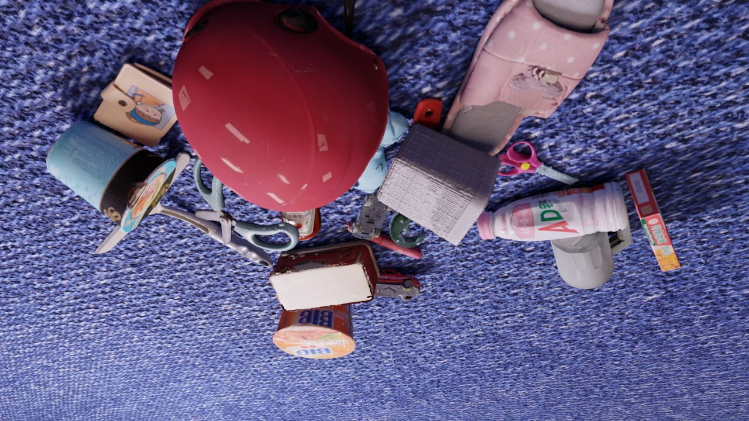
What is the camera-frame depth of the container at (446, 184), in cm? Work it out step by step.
Opposite edges: (393, 160), (485, 206)
Actual size parallel to the image plane: about 12.3 cm
Apparent size = sqrt((485 - 393)^2 + (206 - 160)^2) = 103 px
Focal length: about 540 px
Depth = focal length * actual size / apparent size = 540 * 12.3 / 103 = 64.5 cm
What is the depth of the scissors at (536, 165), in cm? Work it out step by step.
Opposite edges: (498, 171), (577, 182)
Actual size parallel to the image plane: about 10.5 cm
Apparent size = sqrt((577 - 498)^2 + (182 - 171)^2) = 80 px
Depth = focal length * actual size / apparent size = 540 * 10.5 / 80 = 70.9 cm
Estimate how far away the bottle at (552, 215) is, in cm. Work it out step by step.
Opposite edges: (477, 228), (625, 205)
Actual size parallel to the image plane: about 21.2 cm
Apparent size = sqrt((625 - 477)^2 + (228 - 205)^2) = 150 px
Depth = focal length * actual size / apparent size = 540 * 21.2 / 150 = 76.3 cm
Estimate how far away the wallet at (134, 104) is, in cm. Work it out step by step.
Opposite edges: (106, 86), (176, 121)
Actual size parallel to the image plane: about 9.3 cm
Apparent size = sqrt((176 - 106)^2 + (121 - 86)^2) = 78 px
Depth = focal length * actual size / apparent size = 540 * 9.3 / 78 = 64.4 cm
